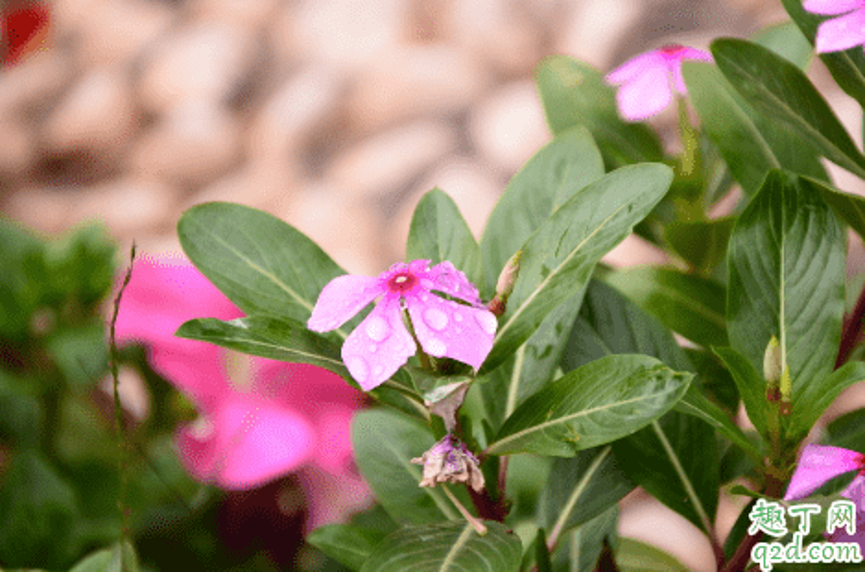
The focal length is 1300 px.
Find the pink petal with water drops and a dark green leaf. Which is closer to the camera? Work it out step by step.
Pink petal with water drops: pixel (379, 345), depth ≈ 25.0 cm
Dark green leaf: pixel (788, 279), depth ≈ 29.3 cm
Comparison: 25.0 < 29.3
Closer to the camera: pink petal with water drops
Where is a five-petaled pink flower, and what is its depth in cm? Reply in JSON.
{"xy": [388, 318], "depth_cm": 25.3}
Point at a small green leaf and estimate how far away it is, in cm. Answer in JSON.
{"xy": [592, 406], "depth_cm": 26.1}
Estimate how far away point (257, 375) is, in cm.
38.0
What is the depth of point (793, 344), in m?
0.294
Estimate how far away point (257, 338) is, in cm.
26.0
